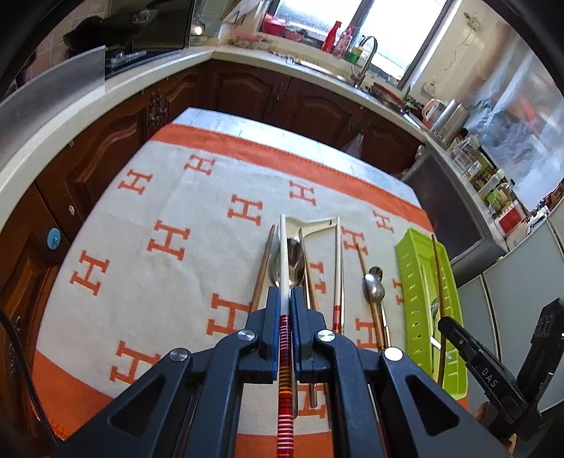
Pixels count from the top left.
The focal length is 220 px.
How far away does the surface at (233,64) sit from the point where this was shot? I need it in cm. No need to be exact. Just the number.
66
Camera-to-surface at (265,329) range? I need it in cm. No need to be exact. Just the number.
8
What's the straight distance from the surface at (234,92) over to the surface at (233,64)? I need it in cm. No need to be exact. Just the number.
14
Estimate the true distance between the surface at (270,238) and the surface at (250,272). I need it in cm. No need to be exact. Just the number.
6
I need the actual distance from the surface at (414,268) to the surface at (265,329), not the on-screen one. I need it in cm. No need to be exact. Just the number.
30
is the surface at (223,166) nearer to camera compared to the surface at (270,238)
Write 1 for yes and 0 for no.
0
